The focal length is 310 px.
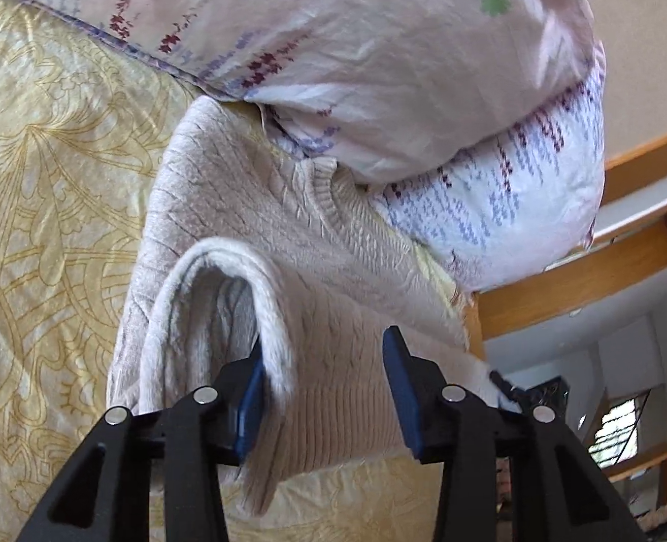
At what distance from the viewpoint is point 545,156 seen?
0.33 meters

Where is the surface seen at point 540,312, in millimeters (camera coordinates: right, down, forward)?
(1184, 247, 1494)

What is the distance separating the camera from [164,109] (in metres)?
0.16

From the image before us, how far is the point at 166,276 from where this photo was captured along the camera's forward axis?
114 mm

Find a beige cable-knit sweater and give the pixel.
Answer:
(252, 213)

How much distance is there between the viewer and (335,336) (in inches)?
5.85

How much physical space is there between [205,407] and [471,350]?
0.62 metres

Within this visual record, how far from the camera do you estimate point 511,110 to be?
0.24 meters

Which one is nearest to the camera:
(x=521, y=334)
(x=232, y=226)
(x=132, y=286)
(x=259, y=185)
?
(x=132, y=286)

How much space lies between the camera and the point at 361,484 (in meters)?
0.18

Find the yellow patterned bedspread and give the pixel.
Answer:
[19,172]

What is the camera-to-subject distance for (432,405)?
7.7 cm

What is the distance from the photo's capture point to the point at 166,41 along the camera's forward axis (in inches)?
5.04

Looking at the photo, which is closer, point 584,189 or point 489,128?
point 489,128

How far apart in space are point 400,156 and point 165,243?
0.738 ft

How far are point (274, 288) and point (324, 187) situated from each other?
0.18 m

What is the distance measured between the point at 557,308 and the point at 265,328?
187.1 centimetres

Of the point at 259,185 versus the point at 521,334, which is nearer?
the point at 259,185

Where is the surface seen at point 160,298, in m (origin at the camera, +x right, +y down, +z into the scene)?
(-0.061, 0.010, 0.098)
